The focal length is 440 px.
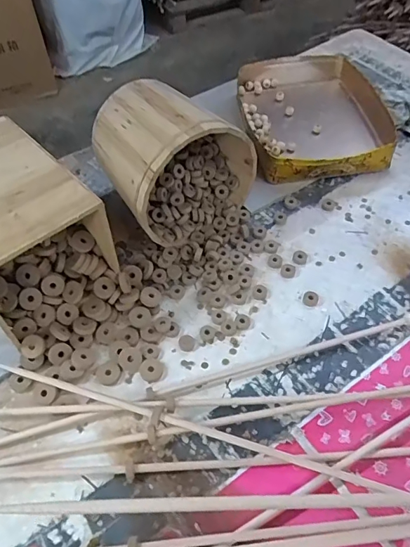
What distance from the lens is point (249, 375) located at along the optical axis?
664 mm

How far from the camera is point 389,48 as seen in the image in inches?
45.71

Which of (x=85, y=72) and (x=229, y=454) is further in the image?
(x=85, y=72)

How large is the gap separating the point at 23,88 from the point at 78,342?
177.0 cm

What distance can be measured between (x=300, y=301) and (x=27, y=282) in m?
0.442

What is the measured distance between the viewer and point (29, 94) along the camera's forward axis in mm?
2050

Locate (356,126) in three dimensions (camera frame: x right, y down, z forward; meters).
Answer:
(0.335, -0.324, 0.966)

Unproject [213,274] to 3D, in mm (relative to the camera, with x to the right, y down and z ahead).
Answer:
(14, 2, 763)

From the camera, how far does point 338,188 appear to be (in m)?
0.887

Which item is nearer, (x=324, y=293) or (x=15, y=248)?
(x=15, y=248)

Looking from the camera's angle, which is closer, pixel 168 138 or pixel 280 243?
pixel 168 138

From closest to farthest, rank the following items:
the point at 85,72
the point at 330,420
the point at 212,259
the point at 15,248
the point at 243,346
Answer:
the point at 15,248 < the point at 330,420 < the point at 243,346 < the point at 212,259 < the point at 85,72

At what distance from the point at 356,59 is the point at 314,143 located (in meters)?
0.381

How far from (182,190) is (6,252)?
0.337 m

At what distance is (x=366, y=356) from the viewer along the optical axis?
2.211 feet

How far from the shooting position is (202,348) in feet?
2.270

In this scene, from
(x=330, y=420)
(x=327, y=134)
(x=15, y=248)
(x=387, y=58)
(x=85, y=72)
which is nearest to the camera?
(x=15, y=248)

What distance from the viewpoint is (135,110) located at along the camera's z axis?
0.724 m

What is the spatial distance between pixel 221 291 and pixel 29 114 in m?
1.670

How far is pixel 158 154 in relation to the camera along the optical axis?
0.658 m

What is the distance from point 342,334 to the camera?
69.6 cm

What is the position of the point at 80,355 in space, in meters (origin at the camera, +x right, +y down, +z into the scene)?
(-0.191, 0.126, 0.673)

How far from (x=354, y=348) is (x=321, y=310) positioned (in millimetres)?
81
